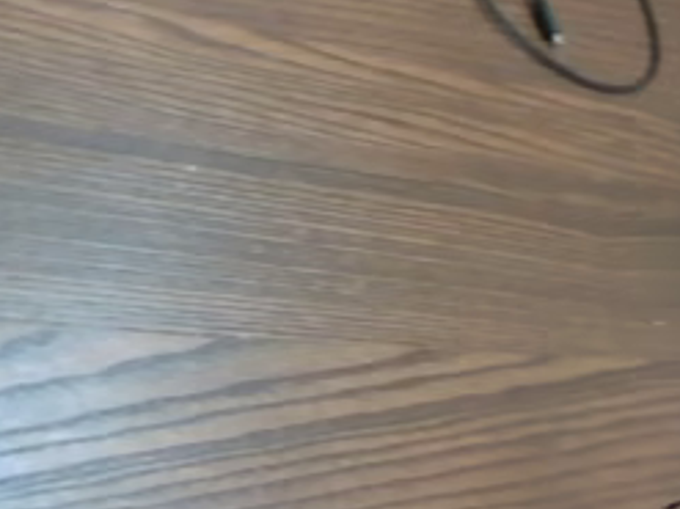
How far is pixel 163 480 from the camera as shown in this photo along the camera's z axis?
360mm

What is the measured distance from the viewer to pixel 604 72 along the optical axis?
579 millimetres

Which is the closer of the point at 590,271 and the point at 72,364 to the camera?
the point at 72,364

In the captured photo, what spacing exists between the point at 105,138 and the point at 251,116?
0.076m

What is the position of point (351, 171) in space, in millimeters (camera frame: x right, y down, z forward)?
(5, -43, 455)

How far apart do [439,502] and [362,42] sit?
0.240 meters

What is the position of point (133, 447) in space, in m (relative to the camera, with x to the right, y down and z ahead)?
(-0.083, 0.076, 0.358)

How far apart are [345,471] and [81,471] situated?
4.57 inches

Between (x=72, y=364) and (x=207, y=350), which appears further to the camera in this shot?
(x=207, y=350)

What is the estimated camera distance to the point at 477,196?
19.31 inches

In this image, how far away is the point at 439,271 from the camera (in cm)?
46.1

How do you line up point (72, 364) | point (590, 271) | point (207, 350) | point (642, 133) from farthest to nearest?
point (642, 133)
point (590, 271)
point (207, 350)
point (72, 364)

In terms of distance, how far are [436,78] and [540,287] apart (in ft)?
0.424

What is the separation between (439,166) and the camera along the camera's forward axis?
485mm

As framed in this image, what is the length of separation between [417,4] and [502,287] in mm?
173

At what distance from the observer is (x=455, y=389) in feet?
1.456

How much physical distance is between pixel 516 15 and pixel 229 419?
0.322 m

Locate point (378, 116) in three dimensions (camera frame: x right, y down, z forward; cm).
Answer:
(2.0, -7.4, 47.5)

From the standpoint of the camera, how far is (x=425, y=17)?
0.517m

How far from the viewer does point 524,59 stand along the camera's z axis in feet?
1.792

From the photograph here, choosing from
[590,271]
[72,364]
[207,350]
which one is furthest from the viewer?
[590,271]

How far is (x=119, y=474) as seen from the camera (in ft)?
1.155
